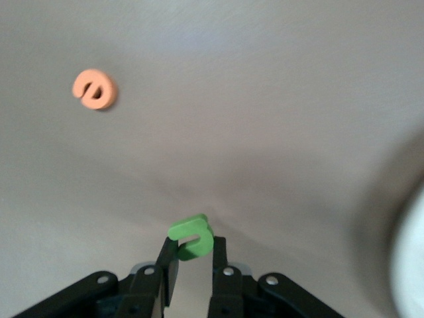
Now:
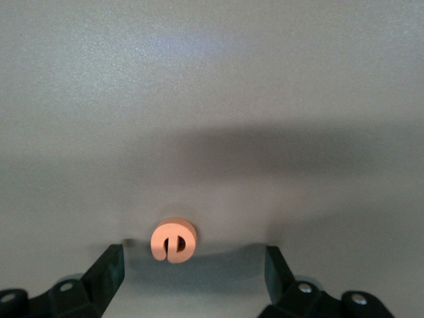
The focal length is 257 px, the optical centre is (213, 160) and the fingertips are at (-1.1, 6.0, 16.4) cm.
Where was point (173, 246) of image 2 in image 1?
[89, 91]
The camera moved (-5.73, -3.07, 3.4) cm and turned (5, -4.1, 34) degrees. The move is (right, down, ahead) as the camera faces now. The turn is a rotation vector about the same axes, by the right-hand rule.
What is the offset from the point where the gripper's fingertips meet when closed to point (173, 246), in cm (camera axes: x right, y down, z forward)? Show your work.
In image 1: (89, 91)
Lens distortion: small
With the camera's turn undone = (89, 91) rotated by (-5, 4.1, -34) degrees = (101, 187)
Disparity in x = 101 - 173 = -72 px
Pixels from centre = 101 - 213 = -112 px
Depth = (focal length * move right - pixels from centre * move ahead) / disparity = (257 * (-5.73) - (-112) * 3.4) / (-72) = (-1472.61 - (-380.8)) / (-72) = -1091.81 / (-72) = 15.2 cm
Right of the camera = (x - centre x) * depth / focal length = (173 - 213) * 15.2 / 257 = -2.4 cm
Down from the camera = (y - centre y) * depth / focal length = (246 - 160) * 15.2 / 257 = 5.1 cm
Offset = (right, down, depth) - fingertips = (-2.4, 5.1, 15.2) - (-1.1, 6.0, 16.4) = (-1.3, -0.9, -1.2) cm
Would closing now pinch that exact spot? maybe
